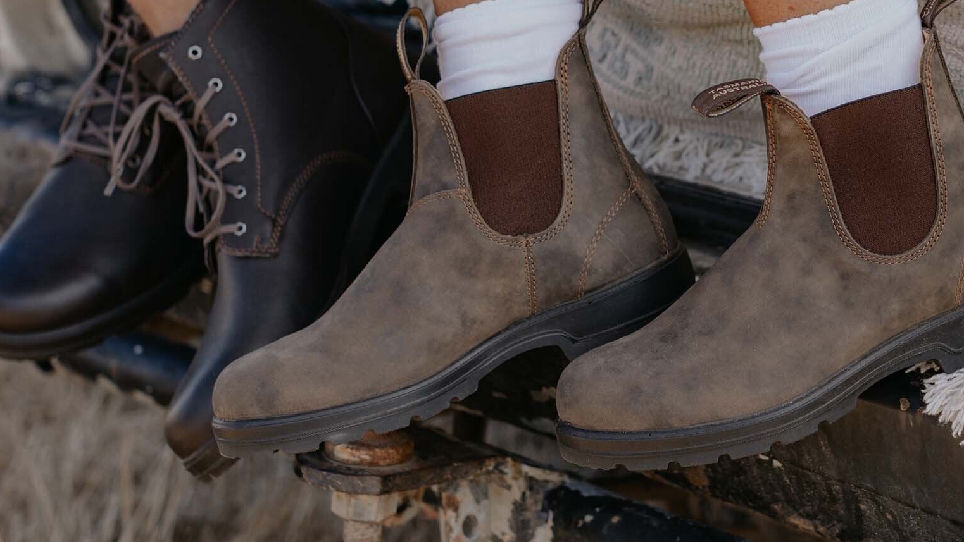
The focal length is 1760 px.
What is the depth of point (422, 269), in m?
0.93
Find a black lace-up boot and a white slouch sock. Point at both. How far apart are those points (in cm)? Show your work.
Black lace-up boot: at (261, 161), depth ≈ 103.5 cm
White slouch sock: at (845, 50), depth ≈ 88.5 cm
Difference in the image plane ≈ 32.0 cm
Depth difference = 103.5 - 88.5 = 15.0 cm
Distance = √(difference in the image plane² + depth difference²) = √(32.0² + 15.0²) = 35.3 cm
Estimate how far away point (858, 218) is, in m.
0.89
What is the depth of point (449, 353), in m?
0.92
